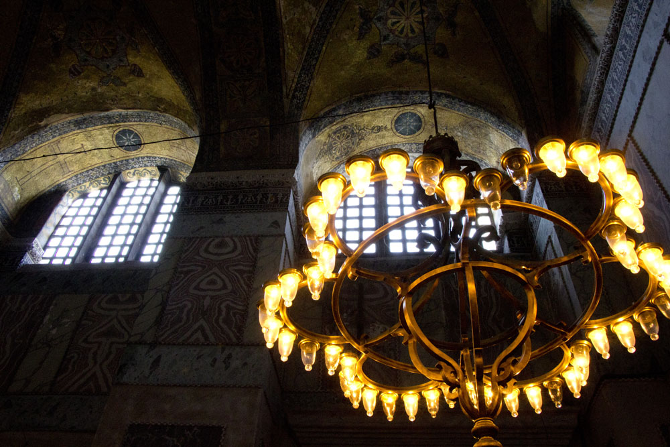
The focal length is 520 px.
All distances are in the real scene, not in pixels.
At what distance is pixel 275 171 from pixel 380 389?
3612 millimetres

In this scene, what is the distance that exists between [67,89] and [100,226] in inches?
80.6

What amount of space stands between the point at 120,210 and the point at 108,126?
1328mm

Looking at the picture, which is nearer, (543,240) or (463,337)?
(463,337)

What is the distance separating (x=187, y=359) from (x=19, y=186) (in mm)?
4840

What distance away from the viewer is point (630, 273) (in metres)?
5.05

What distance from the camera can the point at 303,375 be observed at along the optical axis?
5.44 m

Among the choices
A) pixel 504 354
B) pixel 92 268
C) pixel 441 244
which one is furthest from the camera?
pixel 92 268

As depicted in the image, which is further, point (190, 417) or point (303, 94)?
point (303, 94)

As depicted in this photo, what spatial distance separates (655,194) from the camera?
4539 millimetres

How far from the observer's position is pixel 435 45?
7078 mm

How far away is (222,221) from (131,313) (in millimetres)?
1453

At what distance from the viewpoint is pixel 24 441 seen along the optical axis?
15.7 feet

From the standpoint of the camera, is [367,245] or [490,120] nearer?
[367,245]

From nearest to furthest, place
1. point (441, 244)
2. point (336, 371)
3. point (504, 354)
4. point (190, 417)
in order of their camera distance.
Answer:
point (504, 354), point (441, 244), point (190, 417), point (336, 371)

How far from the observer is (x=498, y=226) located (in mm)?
6844

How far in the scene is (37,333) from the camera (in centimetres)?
579

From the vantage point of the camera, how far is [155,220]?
304 inches

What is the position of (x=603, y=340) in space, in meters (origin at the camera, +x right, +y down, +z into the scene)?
(1.67, 0.73, 3.22)

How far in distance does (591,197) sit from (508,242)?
1147 mm

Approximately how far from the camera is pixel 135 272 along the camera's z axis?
6383 mm

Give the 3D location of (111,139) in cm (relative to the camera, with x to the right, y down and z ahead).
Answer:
(-354, -133, 821)

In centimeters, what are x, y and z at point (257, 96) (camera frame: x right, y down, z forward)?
(-105, -172, 701)
